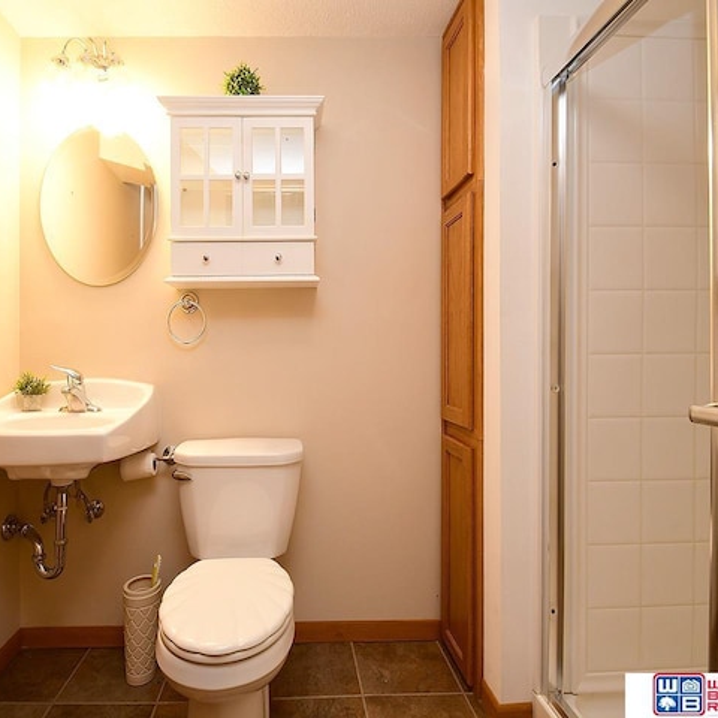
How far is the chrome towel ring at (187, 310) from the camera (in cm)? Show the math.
Edges: (185, 290), (185, 347)
Physical span ~ 20.2 cm
Span in pixels = 347 - 290 = 57 px
Focal length ~ 480 px
Distance from the camera = focal length * physical span / span in pixels = 480 * 20.2 / 57 = 170.1 cm
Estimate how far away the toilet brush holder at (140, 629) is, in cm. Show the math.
Edges: (143, 574), (142, 685)
Physical span ~ 35.1 cm
Span in pixels = sqrt((143 - 142)**2 + (685 - 574)**2) = 111 px
Distance from the camera = focal length * physical span / span in pixels = 480 * 35.1 / 111 = 151.8 cm
